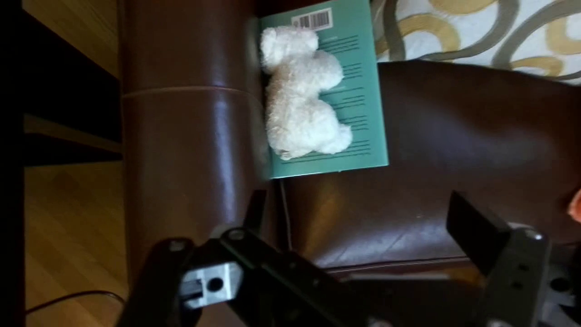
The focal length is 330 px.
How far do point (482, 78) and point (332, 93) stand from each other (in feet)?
0.706

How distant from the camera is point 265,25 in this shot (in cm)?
47.8

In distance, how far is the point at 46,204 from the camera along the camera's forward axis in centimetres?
96.3

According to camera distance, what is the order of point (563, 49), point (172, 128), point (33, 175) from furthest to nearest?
point (33, 175), point (563, 49), point (172, 128)

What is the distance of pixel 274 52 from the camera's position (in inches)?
17.20

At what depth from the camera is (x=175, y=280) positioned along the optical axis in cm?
9.2

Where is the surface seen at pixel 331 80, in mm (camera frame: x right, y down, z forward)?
(51, -111, 440)

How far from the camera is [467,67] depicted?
463 mm

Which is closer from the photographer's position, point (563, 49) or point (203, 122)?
point (203, 122)

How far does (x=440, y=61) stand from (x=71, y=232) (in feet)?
3.418

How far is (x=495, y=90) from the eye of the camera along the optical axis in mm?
474

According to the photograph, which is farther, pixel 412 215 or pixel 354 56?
pixel 412 215

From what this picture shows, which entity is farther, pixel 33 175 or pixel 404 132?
pixel 33 175

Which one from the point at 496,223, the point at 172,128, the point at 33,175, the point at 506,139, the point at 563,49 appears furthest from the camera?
the point at 33,175

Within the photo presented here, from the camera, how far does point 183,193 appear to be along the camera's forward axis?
29.5cm

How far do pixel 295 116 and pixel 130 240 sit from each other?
0.750 feet

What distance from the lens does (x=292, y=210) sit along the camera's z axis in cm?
49.4

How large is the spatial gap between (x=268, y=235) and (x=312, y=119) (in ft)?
0.494

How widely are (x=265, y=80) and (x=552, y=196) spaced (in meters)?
0.460

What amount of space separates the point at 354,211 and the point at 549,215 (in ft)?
0.980

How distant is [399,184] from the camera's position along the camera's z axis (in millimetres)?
479

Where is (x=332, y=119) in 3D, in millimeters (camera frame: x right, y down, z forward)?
(49, -58, 418)

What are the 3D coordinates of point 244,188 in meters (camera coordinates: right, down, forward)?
(-0.047, 0.023, 0.328)
